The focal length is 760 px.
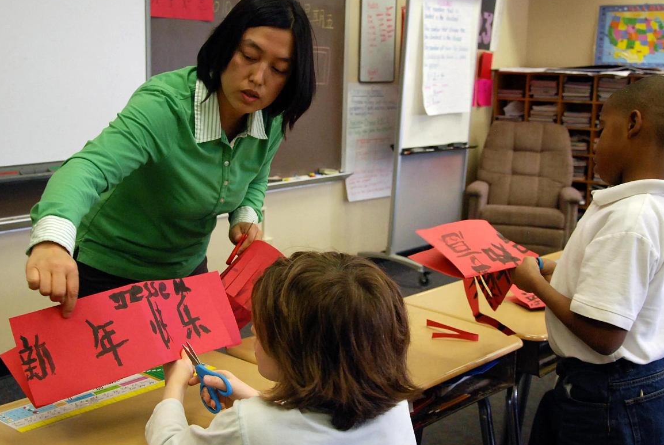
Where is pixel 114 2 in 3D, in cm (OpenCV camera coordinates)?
(-84, -85, 298)

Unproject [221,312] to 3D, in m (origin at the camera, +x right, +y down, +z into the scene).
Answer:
(-0.20, 0.16, 1.37)

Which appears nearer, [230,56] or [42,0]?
[230,56]

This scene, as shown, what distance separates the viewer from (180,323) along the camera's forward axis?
1.32 meters

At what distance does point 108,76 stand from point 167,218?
5.33 ft

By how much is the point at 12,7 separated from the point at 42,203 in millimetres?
1825

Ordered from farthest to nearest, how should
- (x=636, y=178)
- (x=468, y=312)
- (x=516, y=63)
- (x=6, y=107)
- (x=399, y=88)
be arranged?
(x=516, y=63) → (x=399, y=88) → (x=6, y=107) → (x=468, y=312) → (x=636, y=178)

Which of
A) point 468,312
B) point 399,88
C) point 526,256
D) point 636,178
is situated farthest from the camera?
point 399,88

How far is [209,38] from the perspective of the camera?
1526mm

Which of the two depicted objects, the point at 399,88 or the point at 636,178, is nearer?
the point at 636,178

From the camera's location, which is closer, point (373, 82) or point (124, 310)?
point (124, 310)

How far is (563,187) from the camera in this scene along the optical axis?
4.91 metres

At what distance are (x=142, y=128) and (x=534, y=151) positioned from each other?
4107mm

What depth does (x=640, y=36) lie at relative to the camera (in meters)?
5.58

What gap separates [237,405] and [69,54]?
2195 millimetres

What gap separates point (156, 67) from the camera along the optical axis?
3.35 m

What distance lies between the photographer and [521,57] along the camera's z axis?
614 centimetres

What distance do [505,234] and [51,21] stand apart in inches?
121

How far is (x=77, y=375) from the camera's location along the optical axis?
1191mm

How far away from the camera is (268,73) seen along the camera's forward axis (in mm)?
1487

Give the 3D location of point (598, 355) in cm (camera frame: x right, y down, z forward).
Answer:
(52, 26, 147)

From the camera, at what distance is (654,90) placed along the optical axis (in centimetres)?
142

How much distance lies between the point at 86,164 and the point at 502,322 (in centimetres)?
116
